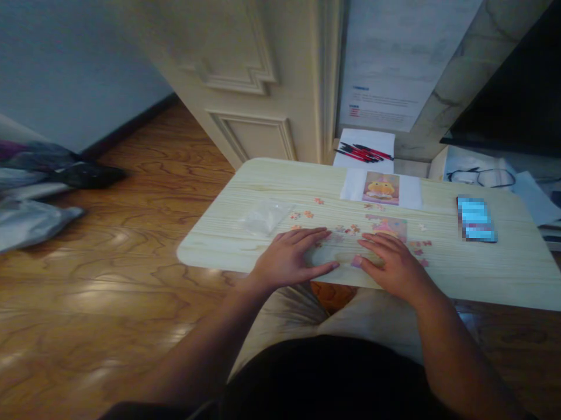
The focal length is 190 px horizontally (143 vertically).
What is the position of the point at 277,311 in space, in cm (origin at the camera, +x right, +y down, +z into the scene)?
(-0.4, 32.0, 46.7)

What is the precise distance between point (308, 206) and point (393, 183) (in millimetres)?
250

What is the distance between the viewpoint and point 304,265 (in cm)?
32.1

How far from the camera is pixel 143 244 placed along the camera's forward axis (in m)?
1.303

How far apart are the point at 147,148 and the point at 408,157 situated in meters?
1.816

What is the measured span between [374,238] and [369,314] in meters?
0.275

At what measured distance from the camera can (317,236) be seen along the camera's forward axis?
1.116ft

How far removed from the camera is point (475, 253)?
0.288 m

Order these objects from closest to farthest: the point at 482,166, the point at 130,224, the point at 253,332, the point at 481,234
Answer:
the point at 481,234 < the point at 253,332 < the point at 482,166 < the point at 130,224

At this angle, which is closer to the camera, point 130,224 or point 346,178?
point 346,178

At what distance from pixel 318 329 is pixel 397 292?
0.268 metres

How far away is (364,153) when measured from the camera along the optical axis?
611 mm

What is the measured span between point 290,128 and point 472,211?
30.75 inches

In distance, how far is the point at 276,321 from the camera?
17.62 inches

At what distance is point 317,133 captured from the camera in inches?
30.50

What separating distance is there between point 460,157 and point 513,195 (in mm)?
382

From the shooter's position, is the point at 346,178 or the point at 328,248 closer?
the point at 328,248

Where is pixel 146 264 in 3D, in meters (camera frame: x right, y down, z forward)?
(-0.641, 0.373, 1.238)

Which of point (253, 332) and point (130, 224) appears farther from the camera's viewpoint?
point (130, 224)

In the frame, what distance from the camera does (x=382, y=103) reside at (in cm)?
58.1

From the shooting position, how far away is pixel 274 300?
0.493 meters

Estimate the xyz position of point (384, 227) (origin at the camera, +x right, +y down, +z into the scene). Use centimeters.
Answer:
(22.8, 5.2, 37.1)

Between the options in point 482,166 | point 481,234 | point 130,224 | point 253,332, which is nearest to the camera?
point 481,234
